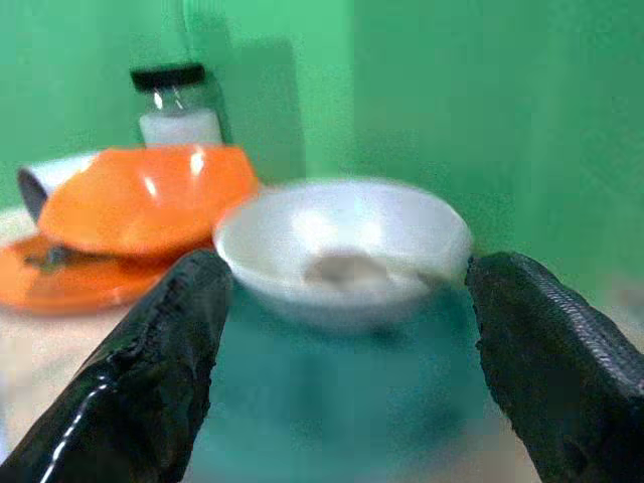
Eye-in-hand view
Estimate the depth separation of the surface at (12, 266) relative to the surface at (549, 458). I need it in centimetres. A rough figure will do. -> 31 cm
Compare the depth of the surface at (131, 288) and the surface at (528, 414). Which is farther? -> the surface at (131, 288)
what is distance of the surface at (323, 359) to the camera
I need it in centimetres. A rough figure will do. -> 23 cm
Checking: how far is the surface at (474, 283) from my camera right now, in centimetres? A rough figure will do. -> 10 cm
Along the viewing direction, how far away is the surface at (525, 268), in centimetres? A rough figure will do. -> 8 cm
